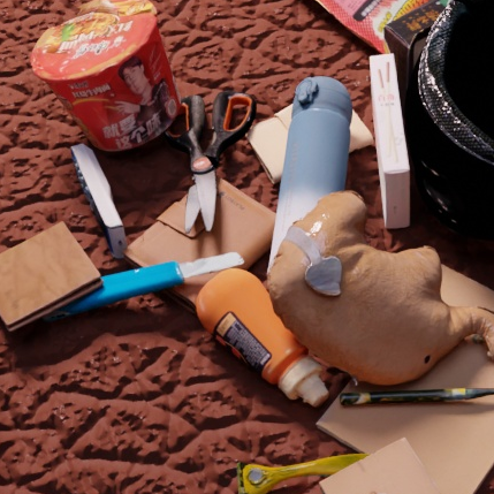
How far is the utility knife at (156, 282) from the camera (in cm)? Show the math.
Edges: (47, 315), (244, 260)
Actual size parallel to the image plane ≈ 19.1 cm
Size in the image = √((244 - 47)² + (315 - 260)²) = 205 px
Focal length ≈ 1060 px
Depth = focal length × actual size / size in the image = 1060 × 19.1 / 205 = 98.8 cm
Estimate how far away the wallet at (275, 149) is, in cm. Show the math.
Edges: (256, 155), (358, 114)
Actual size parallel to the image plane ≈ 11.4 cm
Size in the image = √((358 - 256)² + (155 - 114)²) = 110 px
Depth = focal length × actual size / size in the image = 1060 × 11.4 / 110 = 109.9 cm
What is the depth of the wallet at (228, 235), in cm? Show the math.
Edges: (169, 294), (263, 204)
Actual size parallel to the image plane ≈ 12.7 cm
Size in the image = √((263 - 169)² + (294 - 204)²) = 130 px
Depth = focal length × actual size / size in the image = 1060 × 12.7 / 130 = 103.6 cm
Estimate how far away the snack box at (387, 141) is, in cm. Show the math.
Edges: (381, 53), (400, 228)
Actual size parallel to the image plane ≈ 17.3 cm
Size in the image = √((400 - 381)² + (228 - 53)²) = 176 px
Depth = focal length × actual size / size in the image = 1060 × 17.3 / 176 = 104.2 cm
